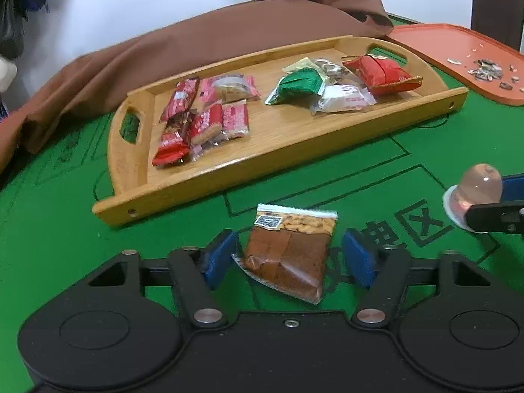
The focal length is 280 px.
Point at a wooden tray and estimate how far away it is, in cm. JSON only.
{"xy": [327, 135], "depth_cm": 21.8}
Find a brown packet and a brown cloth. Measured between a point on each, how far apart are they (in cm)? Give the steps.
Brown packet: pixel (285, 254), depth ≈ 14.5 cm
Brown cloth: pixel (293, 9), depth ≈ 50.0 cm
Difference across the image ≈ 36.8 cm
Depth difference = 50.0 - 14.5 = 35.5 cm
Total distance = sqrt(difference across the image^2 + depth difference^2) = sqrt(36.8^2 + 35.5^2) = 51.1 cm
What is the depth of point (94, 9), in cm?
63.1
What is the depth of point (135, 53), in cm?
36.2
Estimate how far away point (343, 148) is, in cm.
24.1
